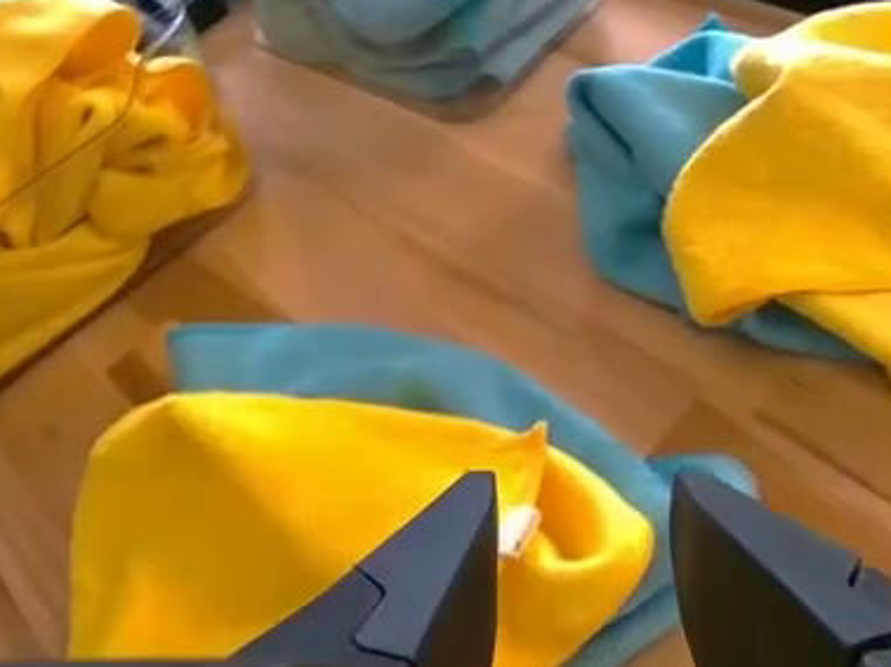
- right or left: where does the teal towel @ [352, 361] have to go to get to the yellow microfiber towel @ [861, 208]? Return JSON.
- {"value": "right"}
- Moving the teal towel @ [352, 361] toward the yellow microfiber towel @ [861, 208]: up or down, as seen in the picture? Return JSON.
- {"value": "up"}
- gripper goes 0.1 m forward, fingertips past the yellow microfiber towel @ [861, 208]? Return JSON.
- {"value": false}
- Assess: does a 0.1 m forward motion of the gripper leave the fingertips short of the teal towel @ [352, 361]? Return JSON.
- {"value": true}
